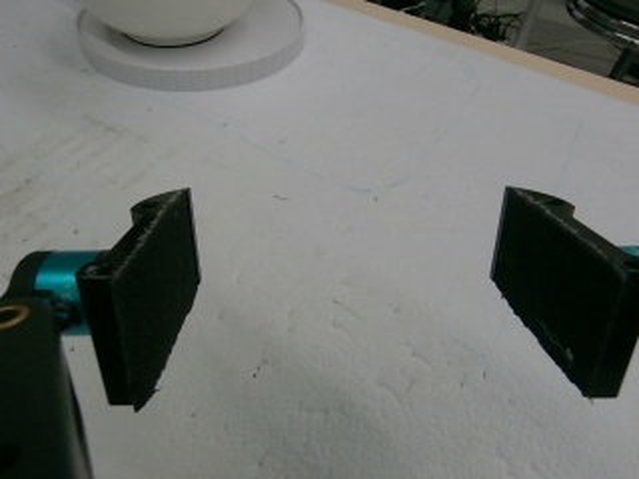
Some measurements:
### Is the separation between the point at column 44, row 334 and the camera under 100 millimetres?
yes

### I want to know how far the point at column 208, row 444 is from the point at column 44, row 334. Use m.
0.095 metres

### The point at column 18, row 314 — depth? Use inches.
2.7 inches

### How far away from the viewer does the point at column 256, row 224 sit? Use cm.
20.7 centimetres

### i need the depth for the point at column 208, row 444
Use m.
0.142 metres

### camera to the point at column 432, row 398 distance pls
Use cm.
15.7 centimetres

